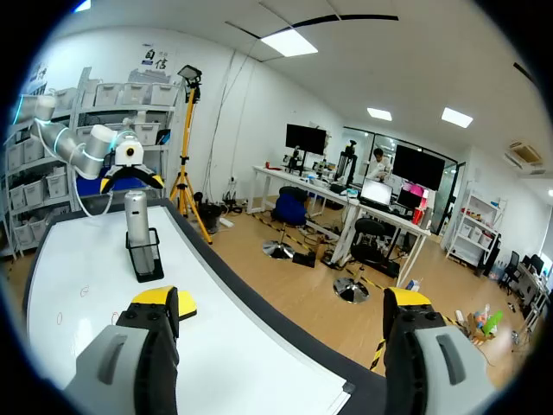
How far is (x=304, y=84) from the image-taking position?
128.39 inches

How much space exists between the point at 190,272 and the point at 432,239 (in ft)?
16.566

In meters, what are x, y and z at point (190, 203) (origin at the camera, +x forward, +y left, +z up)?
(1.845, 1.002, 0.090)

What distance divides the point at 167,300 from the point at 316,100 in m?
4.882

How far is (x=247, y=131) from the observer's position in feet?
9.539

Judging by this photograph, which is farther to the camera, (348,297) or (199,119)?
(199,119)

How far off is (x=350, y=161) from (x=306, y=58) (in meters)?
2.679

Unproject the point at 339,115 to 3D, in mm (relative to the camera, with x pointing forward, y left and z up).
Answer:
(4938, -1819, 3012)

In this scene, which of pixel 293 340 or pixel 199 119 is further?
pixel 199 119

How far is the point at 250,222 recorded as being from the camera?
254.3 centimetres

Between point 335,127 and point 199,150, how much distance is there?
13.866 ft

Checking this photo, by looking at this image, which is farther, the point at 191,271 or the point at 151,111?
the point at 151,111

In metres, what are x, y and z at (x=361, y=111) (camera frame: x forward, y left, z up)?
(4.015, -2.159, 2.671)

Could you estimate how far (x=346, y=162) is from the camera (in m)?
4.055

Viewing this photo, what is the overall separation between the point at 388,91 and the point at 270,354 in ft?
12.223

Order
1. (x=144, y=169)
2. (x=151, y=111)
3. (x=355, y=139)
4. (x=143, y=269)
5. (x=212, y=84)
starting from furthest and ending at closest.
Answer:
1. (x=355, y=139)
2. (x=212, y=84)
3. (x=151, y=111)
4. (x=144, y=169)
5. (x=143, y=269)

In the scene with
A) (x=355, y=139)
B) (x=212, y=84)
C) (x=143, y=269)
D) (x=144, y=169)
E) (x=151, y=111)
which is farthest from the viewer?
(x=355, y=139)

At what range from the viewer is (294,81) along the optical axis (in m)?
3.168

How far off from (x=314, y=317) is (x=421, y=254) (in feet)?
8.546

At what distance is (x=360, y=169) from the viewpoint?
538.9 cm

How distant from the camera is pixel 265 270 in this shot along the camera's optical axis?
1.659 meters

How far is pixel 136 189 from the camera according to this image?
1431 mm

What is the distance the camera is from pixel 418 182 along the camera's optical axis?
1.570 metres
